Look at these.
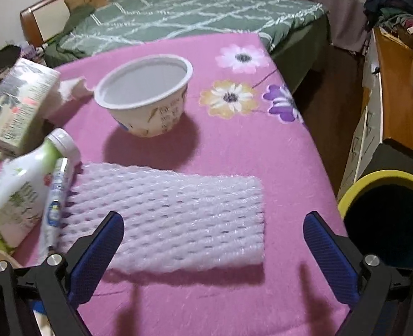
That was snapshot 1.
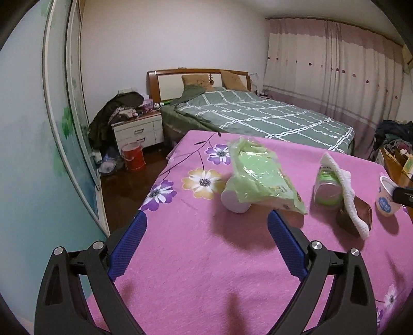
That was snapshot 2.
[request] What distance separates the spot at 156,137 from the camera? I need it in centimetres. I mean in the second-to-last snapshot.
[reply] 21 centimetres
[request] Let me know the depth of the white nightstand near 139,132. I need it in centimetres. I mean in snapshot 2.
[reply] 167 centimetres
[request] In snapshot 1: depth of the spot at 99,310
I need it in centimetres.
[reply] 11 centimetres
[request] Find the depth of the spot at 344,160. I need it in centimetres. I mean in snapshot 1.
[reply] 112 centimetres
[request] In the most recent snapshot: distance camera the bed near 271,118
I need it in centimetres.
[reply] 130 centimetres
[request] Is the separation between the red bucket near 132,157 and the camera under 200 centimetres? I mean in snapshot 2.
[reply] Yes
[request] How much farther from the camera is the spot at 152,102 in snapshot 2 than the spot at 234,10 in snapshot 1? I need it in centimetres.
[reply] 67 centimetres
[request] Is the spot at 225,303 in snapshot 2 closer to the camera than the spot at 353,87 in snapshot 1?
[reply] Yes
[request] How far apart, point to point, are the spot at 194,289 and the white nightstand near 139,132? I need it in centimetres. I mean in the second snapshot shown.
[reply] 180 centimetres
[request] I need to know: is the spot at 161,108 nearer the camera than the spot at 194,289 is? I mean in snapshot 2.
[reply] No
